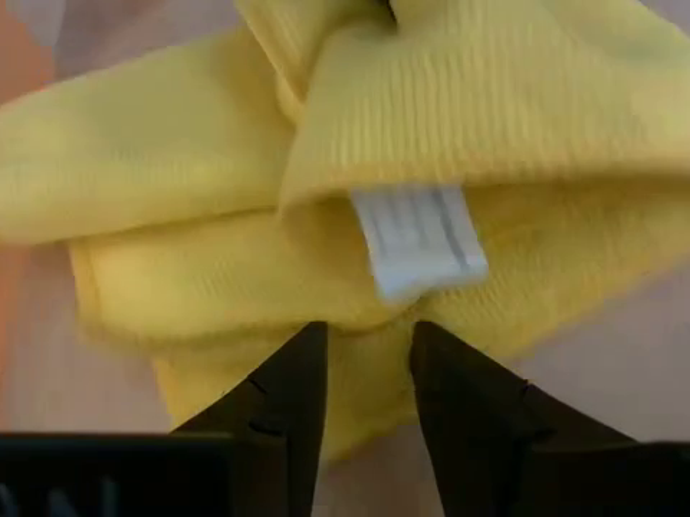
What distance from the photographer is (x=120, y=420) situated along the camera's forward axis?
120mm

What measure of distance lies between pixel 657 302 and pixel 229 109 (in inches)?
4.68

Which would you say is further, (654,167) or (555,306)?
(555,306)

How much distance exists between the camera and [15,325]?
0.14m

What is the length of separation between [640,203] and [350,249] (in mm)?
68

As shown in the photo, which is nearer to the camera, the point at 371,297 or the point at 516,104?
the point at 516,104

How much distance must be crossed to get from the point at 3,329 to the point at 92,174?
58 mm

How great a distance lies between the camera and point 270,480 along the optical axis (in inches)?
1.86

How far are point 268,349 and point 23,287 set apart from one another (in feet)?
0.29

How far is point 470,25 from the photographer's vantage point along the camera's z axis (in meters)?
0.09

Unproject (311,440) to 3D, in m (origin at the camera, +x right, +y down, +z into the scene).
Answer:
(-0.006, 0.029, 0.074)

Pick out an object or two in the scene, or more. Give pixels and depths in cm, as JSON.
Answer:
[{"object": "white label", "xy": [419, 240], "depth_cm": 10.2}]

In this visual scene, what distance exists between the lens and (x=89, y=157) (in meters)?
0.13

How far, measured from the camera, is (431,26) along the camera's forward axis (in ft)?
0.31

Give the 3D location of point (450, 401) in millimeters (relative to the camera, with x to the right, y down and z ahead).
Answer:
(18, 24, 80)

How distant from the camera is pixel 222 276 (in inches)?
4.86

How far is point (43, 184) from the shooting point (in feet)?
0.40

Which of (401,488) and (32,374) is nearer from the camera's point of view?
(401,488)
